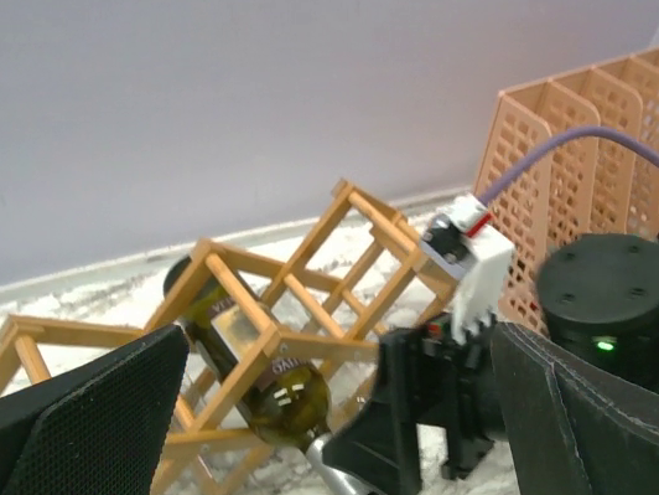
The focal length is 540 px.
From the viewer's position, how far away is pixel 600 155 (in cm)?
69.1

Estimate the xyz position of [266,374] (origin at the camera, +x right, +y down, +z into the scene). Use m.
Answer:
(-0.050, 0.102, 0.433)

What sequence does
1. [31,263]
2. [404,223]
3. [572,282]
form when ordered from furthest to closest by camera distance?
[31,263] > [404,223] > [572,282]

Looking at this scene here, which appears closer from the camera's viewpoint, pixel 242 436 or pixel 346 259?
pixel 242 436

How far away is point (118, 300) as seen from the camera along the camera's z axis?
28.55 inches

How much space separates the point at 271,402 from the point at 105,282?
1.369ft

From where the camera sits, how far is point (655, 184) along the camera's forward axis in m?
0.716

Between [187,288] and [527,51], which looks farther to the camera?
[527,51]

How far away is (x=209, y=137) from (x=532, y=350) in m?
0.639

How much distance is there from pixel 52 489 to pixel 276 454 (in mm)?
525

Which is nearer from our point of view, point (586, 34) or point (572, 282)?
point (572, 282)

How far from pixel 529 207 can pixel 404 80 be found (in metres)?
0.257

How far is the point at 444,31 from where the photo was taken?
2.339 ft

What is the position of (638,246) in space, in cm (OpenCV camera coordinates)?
(13.7, -0.1, 22.8)

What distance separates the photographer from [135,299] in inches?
28.58

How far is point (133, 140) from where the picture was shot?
0.668m

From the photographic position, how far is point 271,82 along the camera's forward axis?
26.75 inches

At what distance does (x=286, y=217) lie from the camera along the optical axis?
83.9cm

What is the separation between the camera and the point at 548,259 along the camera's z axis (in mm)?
246

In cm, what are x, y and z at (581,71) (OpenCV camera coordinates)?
(31.5, -21.9, 65.4)

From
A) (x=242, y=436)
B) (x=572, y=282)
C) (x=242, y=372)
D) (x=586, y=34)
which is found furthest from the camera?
(x=586, y=34)

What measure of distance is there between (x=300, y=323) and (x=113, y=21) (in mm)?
391

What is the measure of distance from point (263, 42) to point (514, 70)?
1.282 ft
